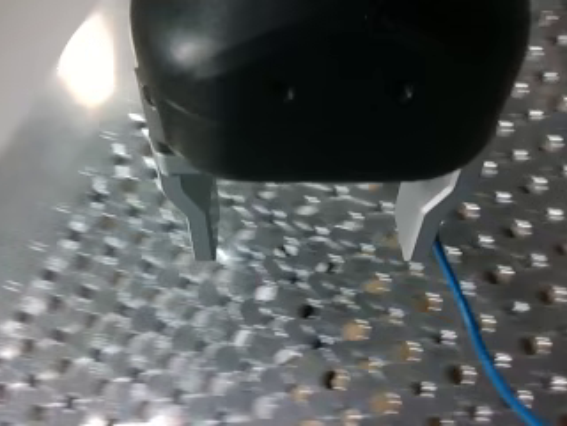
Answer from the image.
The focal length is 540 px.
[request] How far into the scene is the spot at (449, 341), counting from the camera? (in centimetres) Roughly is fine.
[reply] 20
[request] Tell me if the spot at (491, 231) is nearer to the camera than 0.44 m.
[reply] Yes
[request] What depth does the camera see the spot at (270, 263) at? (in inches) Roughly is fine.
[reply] 9
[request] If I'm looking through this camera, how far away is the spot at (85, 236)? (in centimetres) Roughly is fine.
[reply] 24
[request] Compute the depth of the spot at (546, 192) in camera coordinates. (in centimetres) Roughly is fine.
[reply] 22
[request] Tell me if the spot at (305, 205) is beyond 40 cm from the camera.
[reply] No
